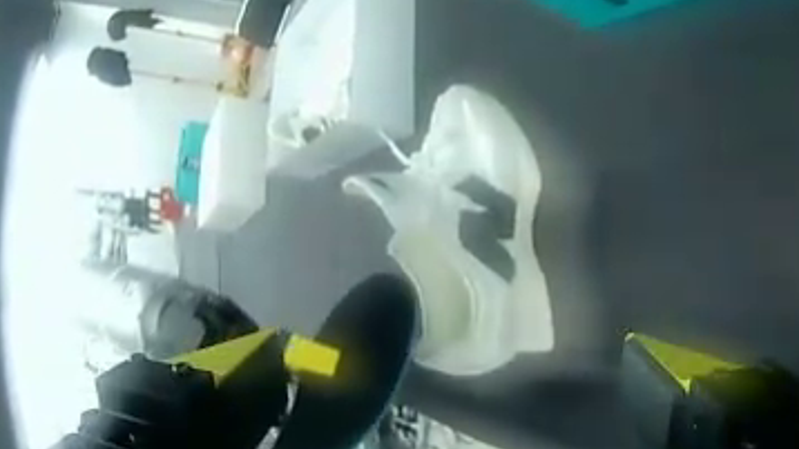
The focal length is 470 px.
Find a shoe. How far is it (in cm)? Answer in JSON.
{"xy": [460, 208], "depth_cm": 40.8}
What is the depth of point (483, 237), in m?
0.406
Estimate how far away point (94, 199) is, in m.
1.391
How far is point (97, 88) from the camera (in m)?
3.506
